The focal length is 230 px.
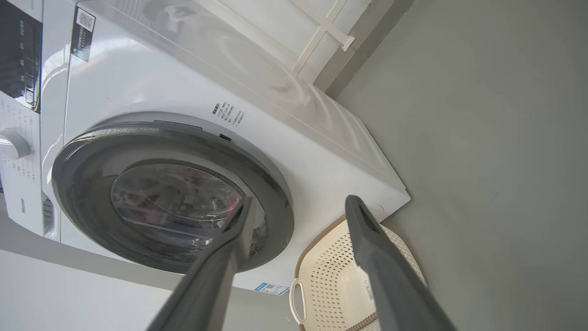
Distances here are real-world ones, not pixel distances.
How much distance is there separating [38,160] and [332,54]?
1308 millimetres

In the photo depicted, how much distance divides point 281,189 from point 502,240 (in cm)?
41.2

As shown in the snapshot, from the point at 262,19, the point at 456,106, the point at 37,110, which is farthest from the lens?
the point at 262,19

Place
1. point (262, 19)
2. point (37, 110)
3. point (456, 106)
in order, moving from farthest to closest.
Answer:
point (262, 19), point (456, 106), point (37, 110)

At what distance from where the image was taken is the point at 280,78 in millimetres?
589

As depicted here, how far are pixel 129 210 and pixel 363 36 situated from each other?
45.62 inches

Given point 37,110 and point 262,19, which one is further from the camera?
point 262,19

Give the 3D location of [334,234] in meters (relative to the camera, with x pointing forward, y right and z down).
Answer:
(0.596, 0.112, 0.137)

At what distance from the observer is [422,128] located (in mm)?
641

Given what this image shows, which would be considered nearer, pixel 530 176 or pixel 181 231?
pixel 530 176

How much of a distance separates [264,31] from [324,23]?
1.075ft

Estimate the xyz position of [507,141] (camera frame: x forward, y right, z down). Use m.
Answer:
(0.440, 0.439, -0.084)

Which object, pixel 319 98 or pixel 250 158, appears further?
pixel 319 98

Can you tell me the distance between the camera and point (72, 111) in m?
0.36

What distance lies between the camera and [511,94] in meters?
0.47

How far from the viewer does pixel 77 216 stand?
0.46 metres

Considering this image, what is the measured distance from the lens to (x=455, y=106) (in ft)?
1.89

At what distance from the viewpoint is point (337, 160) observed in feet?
1.50

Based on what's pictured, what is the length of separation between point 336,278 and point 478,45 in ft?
2.49

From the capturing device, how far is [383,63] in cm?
94.9

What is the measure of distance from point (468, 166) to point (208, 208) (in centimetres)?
67.0

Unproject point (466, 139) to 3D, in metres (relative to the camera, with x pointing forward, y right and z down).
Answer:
(0.519, 0.411, -0.103)

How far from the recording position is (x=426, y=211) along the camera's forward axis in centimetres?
53.4
